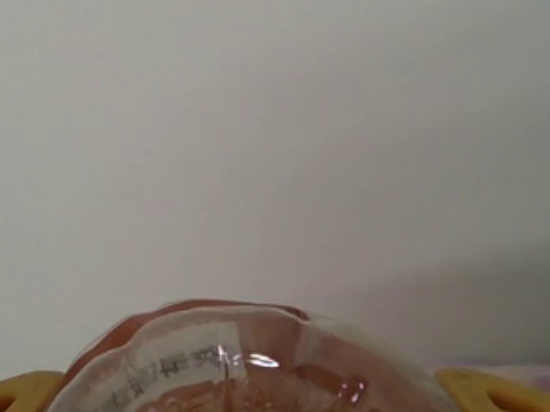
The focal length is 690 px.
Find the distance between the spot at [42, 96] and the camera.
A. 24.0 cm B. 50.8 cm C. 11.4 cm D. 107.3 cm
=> B. 50.8 cm
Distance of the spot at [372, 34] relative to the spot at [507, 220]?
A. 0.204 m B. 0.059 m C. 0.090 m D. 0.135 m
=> A. 0.204 m
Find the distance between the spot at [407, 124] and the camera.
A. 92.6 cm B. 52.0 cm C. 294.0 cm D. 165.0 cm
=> B. 52.0 cm
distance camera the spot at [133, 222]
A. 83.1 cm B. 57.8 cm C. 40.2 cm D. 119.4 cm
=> B. 57.8 cm
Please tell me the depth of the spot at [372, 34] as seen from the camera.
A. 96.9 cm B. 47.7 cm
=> B. 47.7 cm
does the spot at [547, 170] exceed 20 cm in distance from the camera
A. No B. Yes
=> B. Yes
